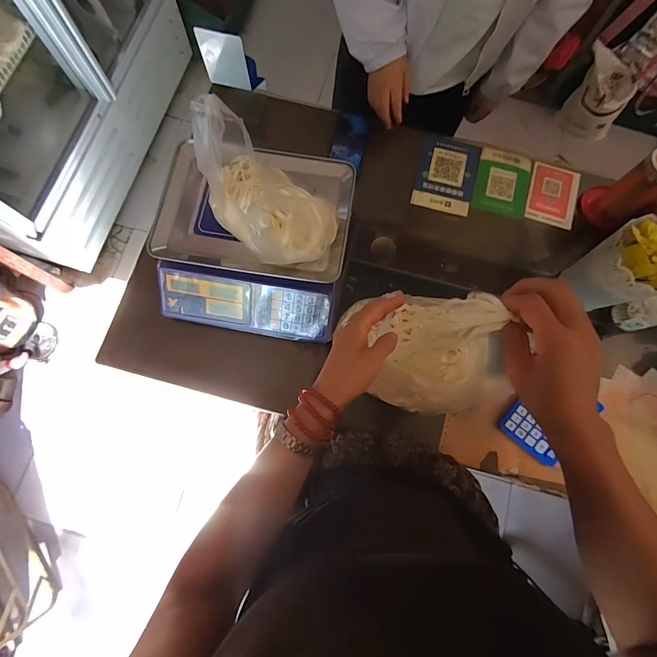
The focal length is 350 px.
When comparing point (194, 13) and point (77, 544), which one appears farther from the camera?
point (194, 13)

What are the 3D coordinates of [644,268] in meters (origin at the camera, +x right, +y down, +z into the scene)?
(0.498, -0.095, 0.555)

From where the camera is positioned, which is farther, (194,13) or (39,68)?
(194,13)

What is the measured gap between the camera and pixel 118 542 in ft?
4.744

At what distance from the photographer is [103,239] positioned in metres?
1.475

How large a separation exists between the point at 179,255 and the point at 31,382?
1.242 metres

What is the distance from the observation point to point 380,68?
0.714 meters

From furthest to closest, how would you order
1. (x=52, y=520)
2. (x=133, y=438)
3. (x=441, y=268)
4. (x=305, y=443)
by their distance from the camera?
(x=133, y=438)
(x=52, y=520)
(x=441, y=268)
(x=305, y=443)

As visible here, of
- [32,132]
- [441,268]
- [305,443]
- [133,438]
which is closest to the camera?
[305,443]

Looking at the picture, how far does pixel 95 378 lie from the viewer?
154.1 centimetres

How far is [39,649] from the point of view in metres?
1.221

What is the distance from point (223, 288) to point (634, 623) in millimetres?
643

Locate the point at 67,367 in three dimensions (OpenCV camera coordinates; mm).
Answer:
(-1091, 162, 1449)

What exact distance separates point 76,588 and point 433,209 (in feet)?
5.838

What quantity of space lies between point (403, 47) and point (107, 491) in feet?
6.098

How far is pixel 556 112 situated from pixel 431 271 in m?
1.676

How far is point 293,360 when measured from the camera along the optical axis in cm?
68.0

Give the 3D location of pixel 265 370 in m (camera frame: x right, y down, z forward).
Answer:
(-0.121, 0.080, 0.672)

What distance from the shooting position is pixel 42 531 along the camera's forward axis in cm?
129.8

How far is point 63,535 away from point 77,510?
0.344ft

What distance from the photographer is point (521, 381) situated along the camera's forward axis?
304mm

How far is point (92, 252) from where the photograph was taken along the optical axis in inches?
56.23

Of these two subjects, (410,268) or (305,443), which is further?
(410,268)
